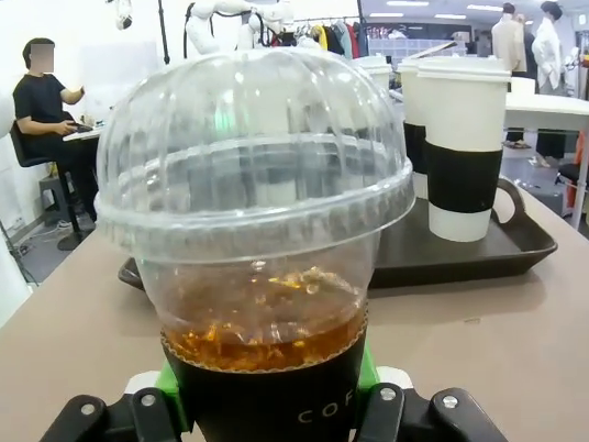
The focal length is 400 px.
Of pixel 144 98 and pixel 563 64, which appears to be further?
pixel 563 64

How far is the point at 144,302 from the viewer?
326 millimetres

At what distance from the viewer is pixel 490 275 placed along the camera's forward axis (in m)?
0.309

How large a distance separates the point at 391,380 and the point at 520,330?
7.71 inches

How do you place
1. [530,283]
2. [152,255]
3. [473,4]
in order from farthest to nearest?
[473,4], [530,283], [152,255]

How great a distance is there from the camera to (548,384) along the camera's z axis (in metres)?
0.197

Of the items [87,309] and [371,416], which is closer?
[371,416]

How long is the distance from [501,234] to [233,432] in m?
0.365

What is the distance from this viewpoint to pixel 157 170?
78 millimetres

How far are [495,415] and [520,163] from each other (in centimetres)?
418.8

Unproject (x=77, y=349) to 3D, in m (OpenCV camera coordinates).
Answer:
(-0.169, 0.100, 0.268)

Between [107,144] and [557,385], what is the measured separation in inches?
10.32

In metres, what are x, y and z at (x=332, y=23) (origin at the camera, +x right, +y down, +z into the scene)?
(0.388, -1.941, 3.595)

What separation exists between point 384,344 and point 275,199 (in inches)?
8.23

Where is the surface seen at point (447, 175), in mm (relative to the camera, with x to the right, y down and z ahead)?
(139, -42, 343)

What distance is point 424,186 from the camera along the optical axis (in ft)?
1.545

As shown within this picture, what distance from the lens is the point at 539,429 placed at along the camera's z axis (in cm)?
16.9

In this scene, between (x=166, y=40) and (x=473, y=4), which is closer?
(x=166, y=40)

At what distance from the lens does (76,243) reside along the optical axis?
2524mm

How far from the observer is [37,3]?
2405 millimetres

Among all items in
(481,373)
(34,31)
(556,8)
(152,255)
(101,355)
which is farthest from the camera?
(556,8)

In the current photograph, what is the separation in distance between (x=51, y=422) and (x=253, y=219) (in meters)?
0.230

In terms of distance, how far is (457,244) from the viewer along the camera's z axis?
0.370 m
